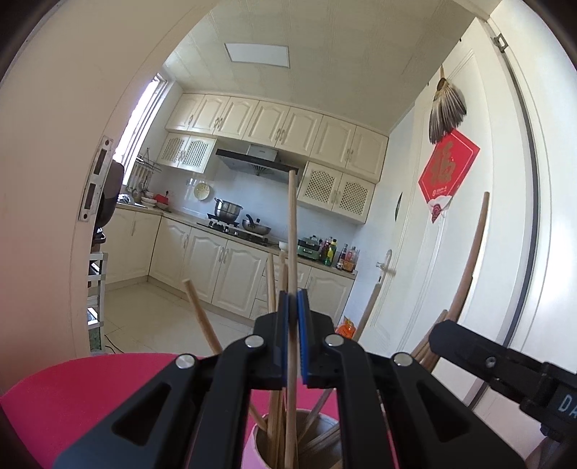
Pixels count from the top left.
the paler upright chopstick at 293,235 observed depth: 0.5ft
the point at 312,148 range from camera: 6.8ft
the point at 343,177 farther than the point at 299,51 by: 2.9ft
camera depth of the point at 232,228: 7.0ft
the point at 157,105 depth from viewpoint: 6.2ft
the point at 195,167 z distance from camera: 7.3ft
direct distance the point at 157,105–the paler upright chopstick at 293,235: 9.3ft
